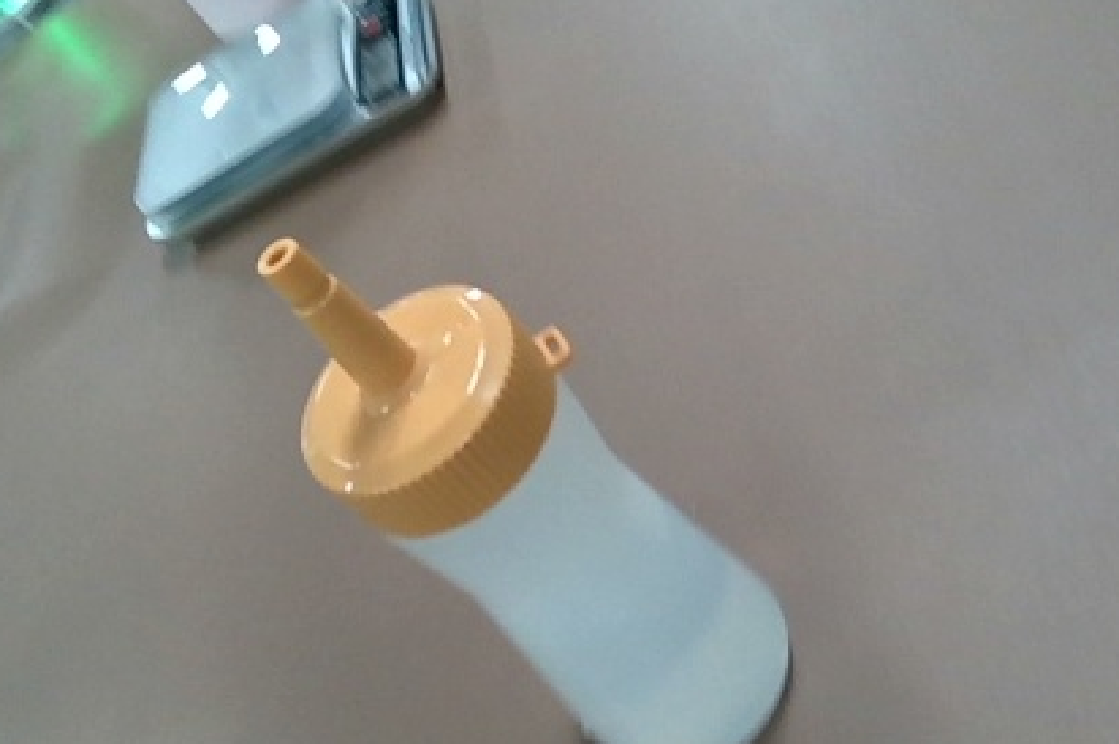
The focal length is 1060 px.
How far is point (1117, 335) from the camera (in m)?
0.318
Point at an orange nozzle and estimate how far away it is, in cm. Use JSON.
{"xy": [368, 348], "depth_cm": 20.4}
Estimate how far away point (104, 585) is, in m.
0.489
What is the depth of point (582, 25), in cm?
56.1
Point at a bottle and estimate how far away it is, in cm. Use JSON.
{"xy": [446, 427], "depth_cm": 19.9}
